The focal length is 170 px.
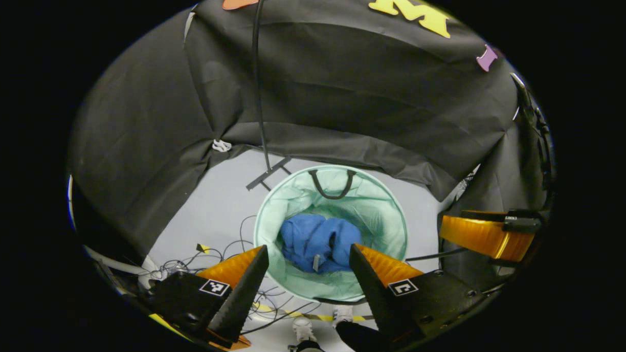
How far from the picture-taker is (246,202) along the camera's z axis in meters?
0.818

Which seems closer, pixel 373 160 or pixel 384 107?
pixel 384 107

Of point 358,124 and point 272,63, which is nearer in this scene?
point 272,63

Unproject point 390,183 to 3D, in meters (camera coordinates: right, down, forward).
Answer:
(0.502, 0.057, 0.977)

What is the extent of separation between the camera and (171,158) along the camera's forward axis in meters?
0.685

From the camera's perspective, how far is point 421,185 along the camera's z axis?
0.978m

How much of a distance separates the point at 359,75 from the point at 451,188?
38.37 inches

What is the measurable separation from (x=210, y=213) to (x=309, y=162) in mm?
675

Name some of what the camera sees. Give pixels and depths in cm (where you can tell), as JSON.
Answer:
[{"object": "floor", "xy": [216, 205], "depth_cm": 79.4}, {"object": "laundry hamper", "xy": [389, 220]}, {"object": "blue clothes", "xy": [317, 241]}, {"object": "thin black stand pole", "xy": [257, 93]}]

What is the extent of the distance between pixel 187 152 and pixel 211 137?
188 mm

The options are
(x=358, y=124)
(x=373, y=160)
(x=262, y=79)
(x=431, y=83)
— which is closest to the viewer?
(x=431, y=83)

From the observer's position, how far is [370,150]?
89.1 centimetres

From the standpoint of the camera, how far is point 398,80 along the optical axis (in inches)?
18.30

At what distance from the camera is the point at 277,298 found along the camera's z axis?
1.616ft

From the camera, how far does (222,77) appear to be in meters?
0.564

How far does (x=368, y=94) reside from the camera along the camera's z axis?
0.566m

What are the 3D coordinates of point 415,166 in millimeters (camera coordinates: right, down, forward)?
(644, -70, 884)

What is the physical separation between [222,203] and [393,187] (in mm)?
1040
